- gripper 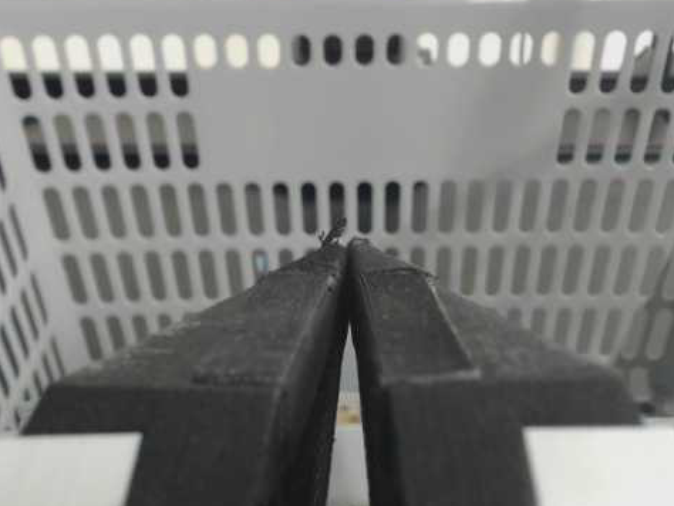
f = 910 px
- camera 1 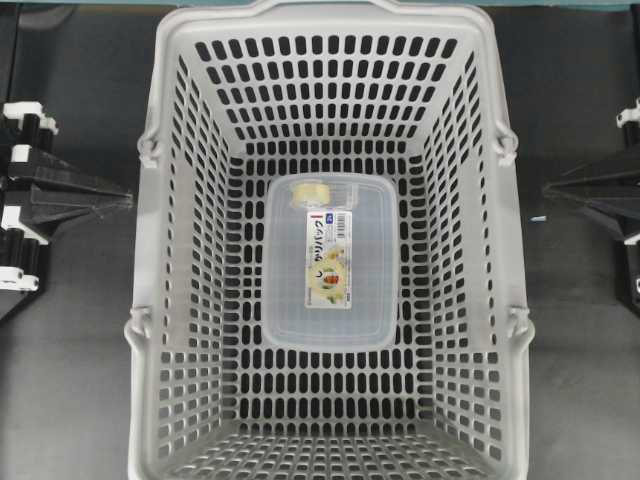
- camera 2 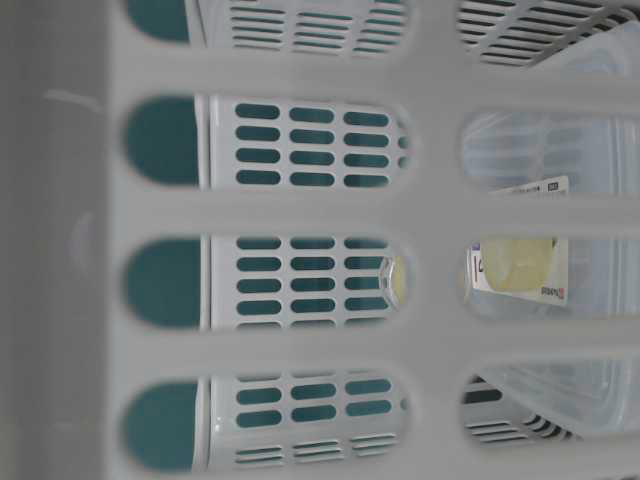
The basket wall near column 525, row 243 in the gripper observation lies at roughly 0.535 m from the camera.
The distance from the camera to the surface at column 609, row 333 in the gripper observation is 0.564 m.
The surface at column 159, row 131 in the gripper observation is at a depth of 0.519 m.
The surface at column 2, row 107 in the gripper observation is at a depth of 0.471 m.
